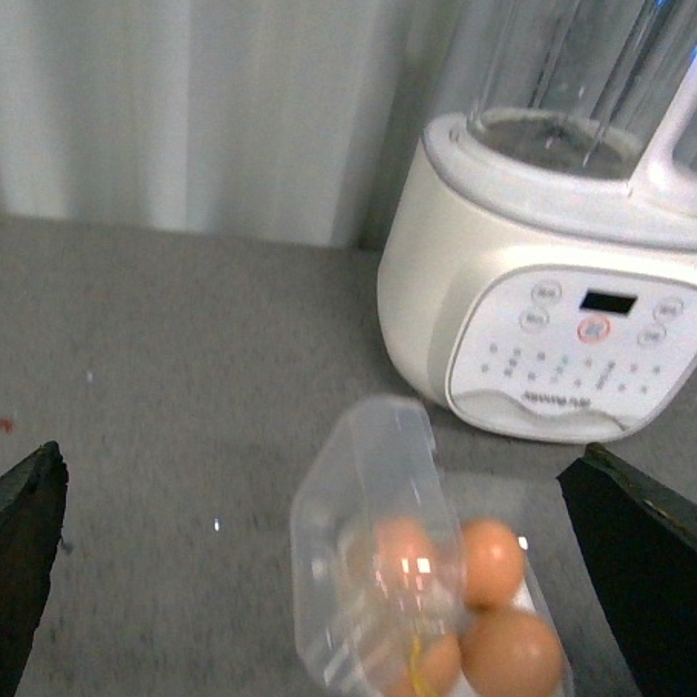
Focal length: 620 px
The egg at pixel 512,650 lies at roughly 260 mm from the camera.
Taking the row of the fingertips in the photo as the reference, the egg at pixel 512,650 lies below it.
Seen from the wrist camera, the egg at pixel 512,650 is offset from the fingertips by 99 mm right.
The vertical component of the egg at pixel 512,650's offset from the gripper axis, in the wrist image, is 177 mm down.
